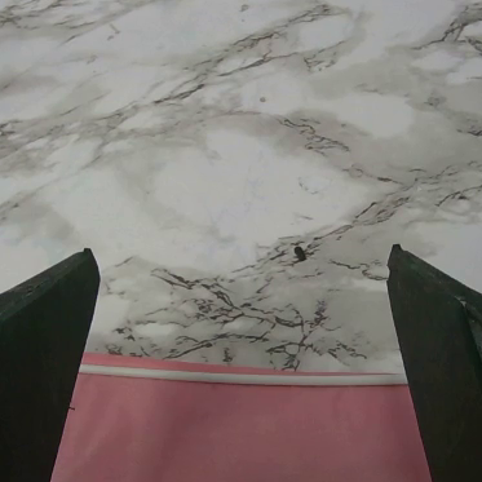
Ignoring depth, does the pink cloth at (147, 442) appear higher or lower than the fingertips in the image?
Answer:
lower
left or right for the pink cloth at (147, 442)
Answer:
left
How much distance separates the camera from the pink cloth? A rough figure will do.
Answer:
about 0.16 m
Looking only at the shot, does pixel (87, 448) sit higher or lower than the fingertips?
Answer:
lower
